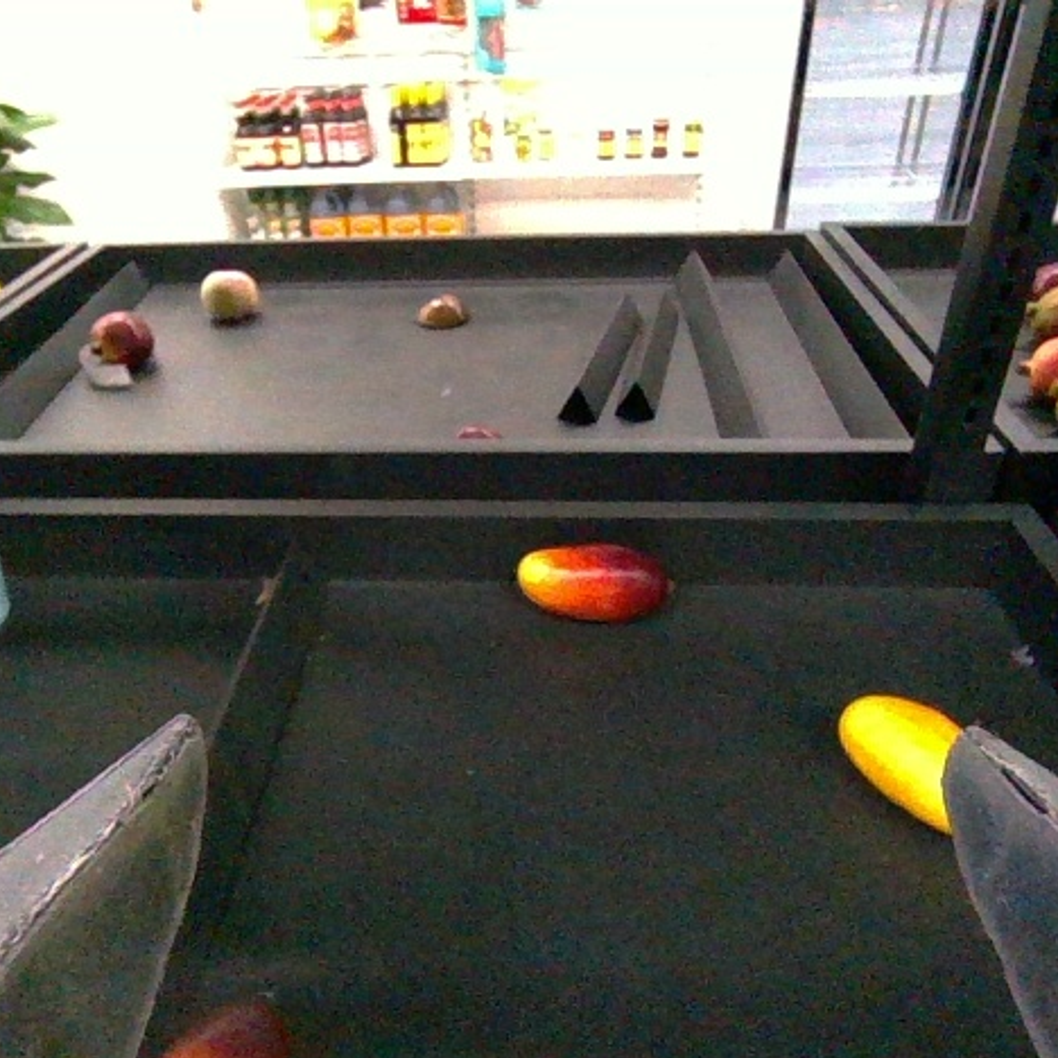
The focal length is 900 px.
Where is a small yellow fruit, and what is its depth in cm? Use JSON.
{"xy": [898, 740], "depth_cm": 58.2}
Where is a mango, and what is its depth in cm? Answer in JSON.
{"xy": [593, 582], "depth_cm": 74.1}
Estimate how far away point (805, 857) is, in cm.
56.0
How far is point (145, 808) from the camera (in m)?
0.083
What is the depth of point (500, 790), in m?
0.617
